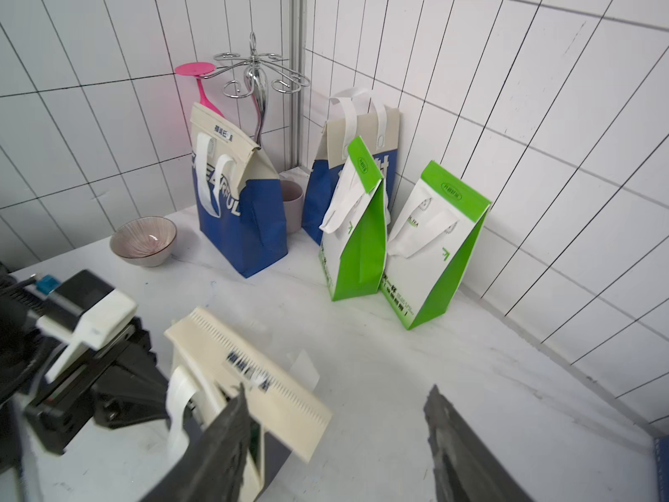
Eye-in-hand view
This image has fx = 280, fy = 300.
Prompt: Where along the depth axis is point (101, 176), counting from the camera?
Response: 61.4 cm or so.

Prompt: Need the farther of point (223, 221) and point (464, 247) from the camera.
Response: Point (223, 221), by depth.

Prompt: Camera distance of point (621, 258)?
Response: Approximately 42.0 cm.

Prompt: For this image, determine the depth of point (205, 345).
Response: I'd say 19.9 cm.

